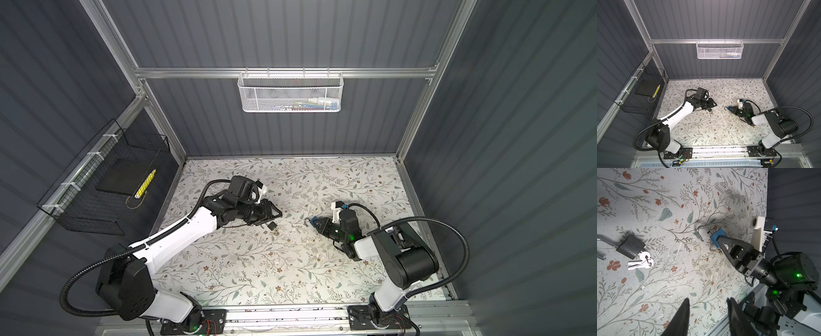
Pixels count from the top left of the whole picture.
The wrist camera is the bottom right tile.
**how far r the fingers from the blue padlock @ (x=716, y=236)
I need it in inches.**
About 7.7 inches straight-line.

